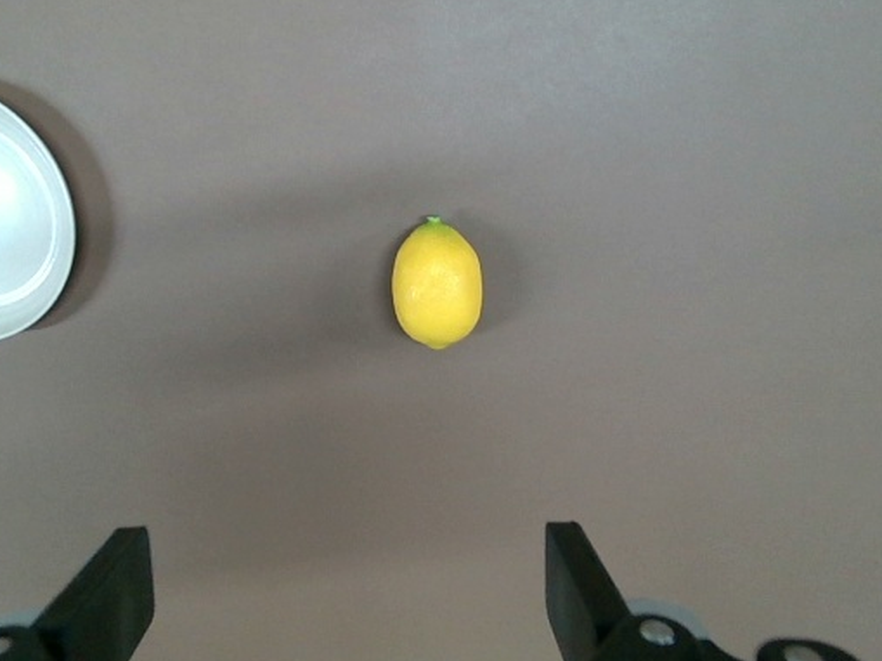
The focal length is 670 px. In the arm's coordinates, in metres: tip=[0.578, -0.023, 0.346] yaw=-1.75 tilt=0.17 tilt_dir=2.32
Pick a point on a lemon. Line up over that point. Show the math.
Lemon: pixel (437, 285)
Where the gripper would land: (418, 270)
Gap right in the image ~ 0.013 m
Gap up in the image ~ -0.010 m
Image right, in the arm's axes = (cos(yaw), sin(yaw)) = (cos(-1.75), sin(-1.75)) = (-0.178, -0.984)
Image up, in the arm's axes = (-sin(yaw), cos(yaw)) = (0.984, -0.178)
Move = gap right * image right + gap up * image up = 0.013 * (-0.178, -0.984) + (-0.010) * (0.984, -0.178) = (-0.012, -0.011) m
Target = tip + move = (0.578, -0.023) + (-0.012, -0.011) = (0.566, -0.034) m
Length of the move = sqrt((-0.012)**2 + (-0.011)**2) = 0.016 m
Lined up before moving (within 0.02 m)? 0.016 < 0.02, so yes
